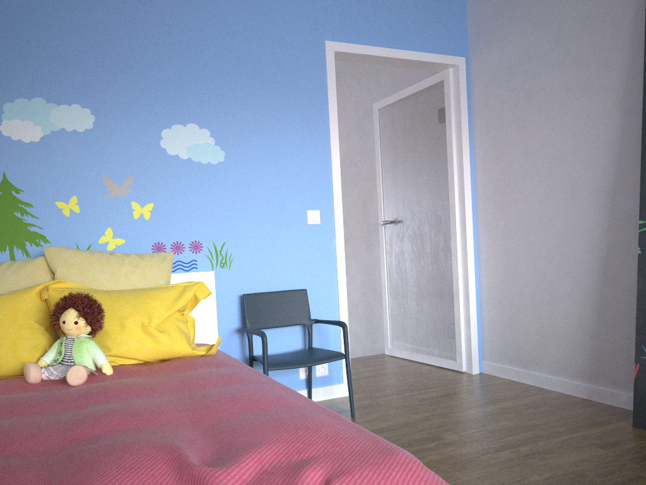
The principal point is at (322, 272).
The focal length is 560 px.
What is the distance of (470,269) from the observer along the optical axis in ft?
12.4

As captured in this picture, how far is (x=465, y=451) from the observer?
2372 millimetres

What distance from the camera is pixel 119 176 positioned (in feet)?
9.34

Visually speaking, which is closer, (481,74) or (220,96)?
(220,96)

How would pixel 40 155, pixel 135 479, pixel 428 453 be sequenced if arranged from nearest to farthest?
pixel 135 479, pixel 428 453, pixel 40 155

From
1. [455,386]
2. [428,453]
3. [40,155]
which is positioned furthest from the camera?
[455,386]

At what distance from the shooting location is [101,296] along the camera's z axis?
2235 mm

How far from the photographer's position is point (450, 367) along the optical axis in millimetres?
3953

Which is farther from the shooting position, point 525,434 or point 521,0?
point 521,0

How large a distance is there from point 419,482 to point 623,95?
2.45 meters

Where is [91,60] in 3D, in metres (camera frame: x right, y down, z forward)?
(-1.15, -1.06, 2.79)

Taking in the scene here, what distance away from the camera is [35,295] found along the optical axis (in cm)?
217

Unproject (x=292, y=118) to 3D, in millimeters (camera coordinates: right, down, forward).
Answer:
(-177, -896, 3236)

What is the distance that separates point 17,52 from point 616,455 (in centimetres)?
320

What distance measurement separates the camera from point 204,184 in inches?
119

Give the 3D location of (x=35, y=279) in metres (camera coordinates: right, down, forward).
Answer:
(-1.25, 0.03, 2.43)

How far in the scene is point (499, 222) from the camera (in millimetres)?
3594

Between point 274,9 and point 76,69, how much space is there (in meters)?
1.14

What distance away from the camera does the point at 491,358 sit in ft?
12.3

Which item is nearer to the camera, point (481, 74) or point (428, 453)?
point (428, 453)

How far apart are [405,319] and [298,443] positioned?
326 centimetres

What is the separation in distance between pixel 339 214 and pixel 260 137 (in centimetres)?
64

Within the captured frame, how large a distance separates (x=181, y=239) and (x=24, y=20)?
1264mm
